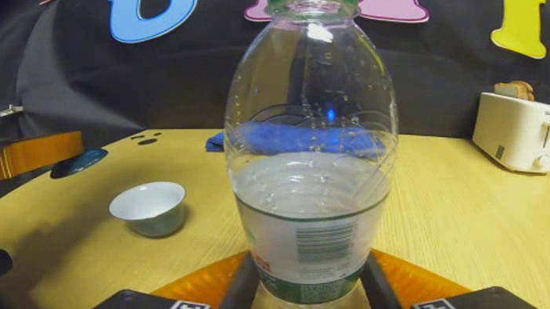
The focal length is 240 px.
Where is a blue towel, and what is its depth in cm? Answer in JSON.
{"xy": [271, 138], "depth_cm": 7.6}
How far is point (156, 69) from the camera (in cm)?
48.9
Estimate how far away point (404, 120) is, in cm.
52.5
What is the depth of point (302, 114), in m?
0.072
